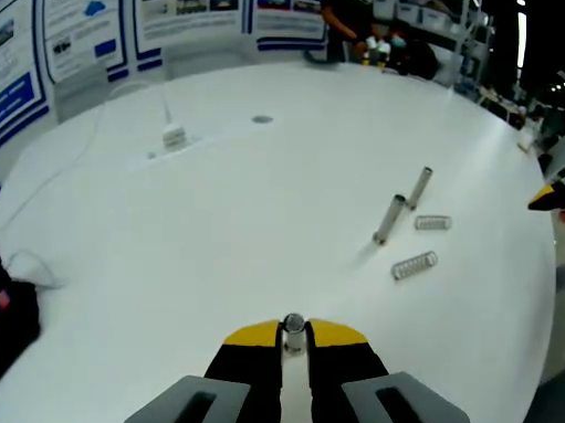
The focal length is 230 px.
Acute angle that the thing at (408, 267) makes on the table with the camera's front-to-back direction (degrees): 74
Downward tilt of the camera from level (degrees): 45
